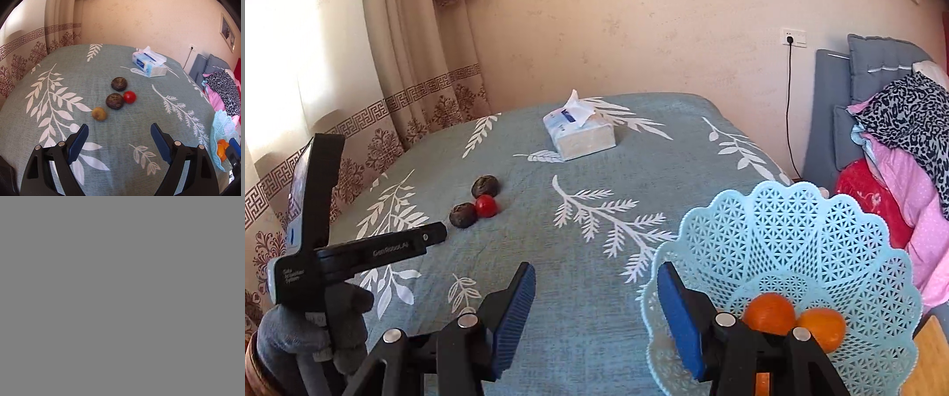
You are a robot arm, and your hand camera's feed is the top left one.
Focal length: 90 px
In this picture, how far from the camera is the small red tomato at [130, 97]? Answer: approximately 20.5 centimetres
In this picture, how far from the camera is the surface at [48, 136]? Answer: approximately 12.9 centimetres
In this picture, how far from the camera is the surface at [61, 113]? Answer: approximately 16.9 centimetres
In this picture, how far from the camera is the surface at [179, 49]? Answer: approximately 96.1 centimetres
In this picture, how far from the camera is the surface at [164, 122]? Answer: approximately 19.2 centimetres
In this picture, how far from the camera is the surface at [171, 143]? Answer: approximately 7.0 centimetres
